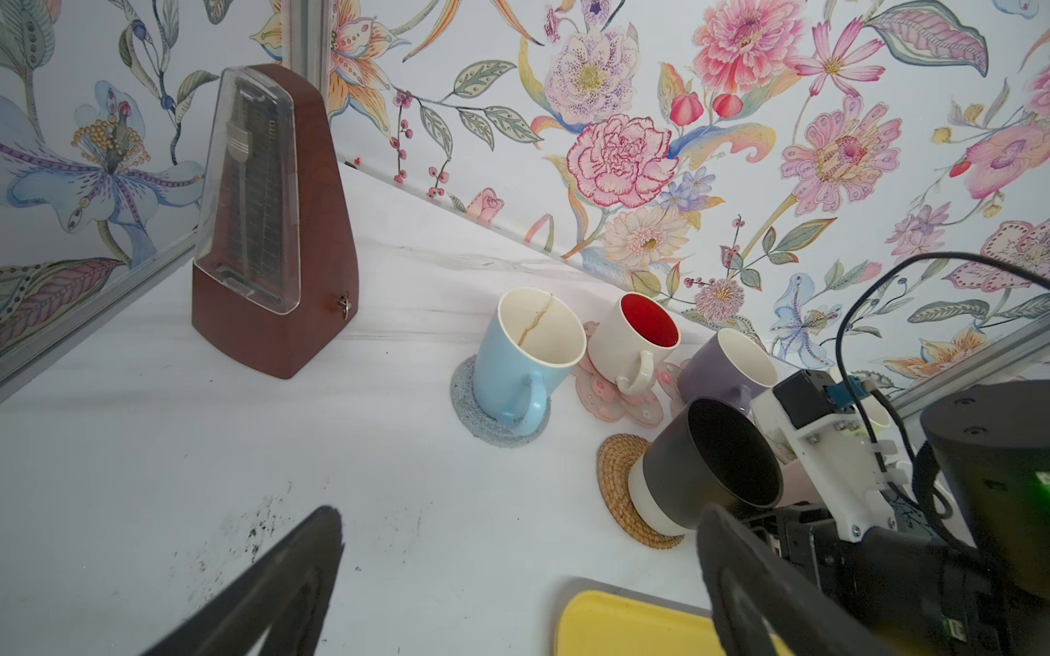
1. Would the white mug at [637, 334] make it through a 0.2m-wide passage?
Yep
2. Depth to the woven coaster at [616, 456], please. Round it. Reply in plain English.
Relative to the camera, the woven coaster at [616, 456] sits at a depth of 0.39m.
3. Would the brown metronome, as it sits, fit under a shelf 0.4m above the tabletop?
Yep
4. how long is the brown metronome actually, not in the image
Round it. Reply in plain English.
The true length of the brown metronome, not its pixel size, is 0.21m.
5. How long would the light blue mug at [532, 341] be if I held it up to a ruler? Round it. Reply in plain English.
The estimated length of the light blue mug at [532, 341] is 0.12m.
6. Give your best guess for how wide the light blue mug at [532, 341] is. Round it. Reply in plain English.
The light blue mug at [532, 341] is approximately 0.07m in width.
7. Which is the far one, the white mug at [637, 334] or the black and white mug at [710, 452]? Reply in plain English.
Depth comparison of the white mug at [637, 334] and the black and white mug at [710, 452]: the farther is the white mug.
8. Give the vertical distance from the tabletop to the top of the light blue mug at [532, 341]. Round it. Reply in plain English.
Measured up from the tabletop, the highest point of the light blue mug at [532, 341] is at 0.11m.
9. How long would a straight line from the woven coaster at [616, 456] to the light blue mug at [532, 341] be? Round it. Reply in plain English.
A straight line from the woven coaster at [616, 456] to the light blue mug at [532, 341] would be 0.15m long.
